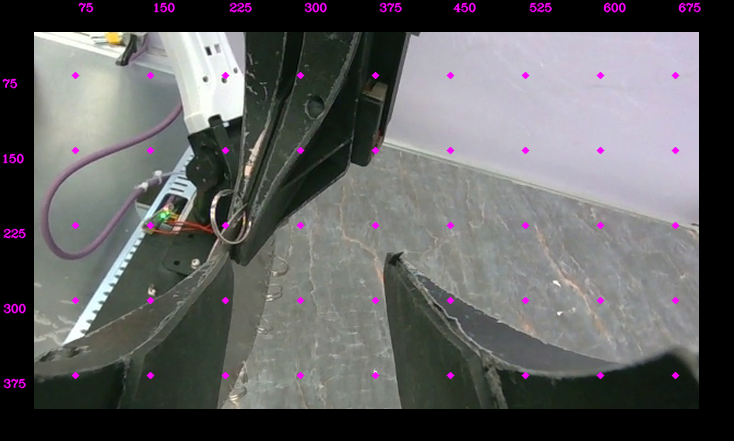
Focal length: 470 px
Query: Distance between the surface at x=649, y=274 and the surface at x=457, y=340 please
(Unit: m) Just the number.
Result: 0.712
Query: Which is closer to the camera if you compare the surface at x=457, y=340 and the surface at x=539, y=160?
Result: surface at x=457, y=340
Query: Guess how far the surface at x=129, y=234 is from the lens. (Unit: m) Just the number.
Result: 0.498
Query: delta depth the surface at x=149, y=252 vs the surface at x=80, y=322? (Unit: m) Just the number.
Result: 0.068
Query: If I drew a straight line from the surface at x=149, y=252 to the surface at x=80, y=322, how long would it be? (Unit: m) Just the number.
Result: 0.099
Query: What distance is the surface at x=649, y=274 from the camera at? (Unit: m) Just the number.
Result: 0.691
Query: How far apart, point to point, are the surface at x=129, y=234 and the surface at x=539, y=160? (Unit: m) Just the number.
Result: 0.647
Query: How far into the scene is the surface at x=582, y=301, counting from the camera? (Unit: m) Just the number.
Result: 0.623
